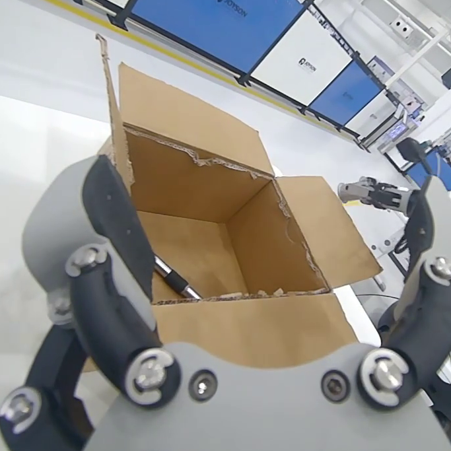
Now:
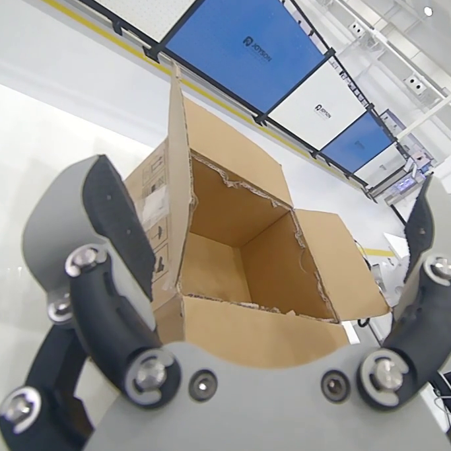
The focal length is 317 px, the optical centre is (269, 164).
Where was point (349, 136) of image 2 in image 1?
[337, 88]
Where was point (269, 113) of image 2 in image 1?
[252, 73]
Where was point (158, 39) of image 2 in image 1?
[123, 5]
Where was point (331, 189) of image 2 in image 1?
[323, 145]
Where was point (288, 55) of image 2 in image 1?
[265, 9]
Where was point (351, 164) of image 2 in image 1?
[341, 116]
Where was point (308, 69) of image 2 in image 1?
[287, 21]
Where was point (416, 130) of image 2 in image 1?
[405, 75]
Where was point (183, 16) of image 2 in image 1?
out of view
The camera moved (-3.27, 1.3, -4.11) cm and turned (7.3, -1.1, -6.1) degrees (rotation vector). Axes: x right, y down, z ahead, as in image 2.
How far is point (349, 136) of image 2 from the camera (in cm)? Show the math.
Same point in image 1: (337, 88)
Lens distortion: small
Corrected for the turn = (337, 88) rotated by (-7.3, 1.1, 6.1) degrees = (347, 137)
Parallax in x = 347 - 349 = -2 px, too small to triangulate
Depth ~ 470.6 cm
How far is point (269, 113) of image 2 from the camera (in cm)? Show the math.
Same point in image 1: (252, 73)
Lens distortion: small
Corrected for the turn = (252, 73) rotated by (-7.3, 1.1, 6.1) degrees = (266, 114)
Parallax in x = 266 - 269 = -3 px, too small to triangulate
Depth ~ 362.7 cm
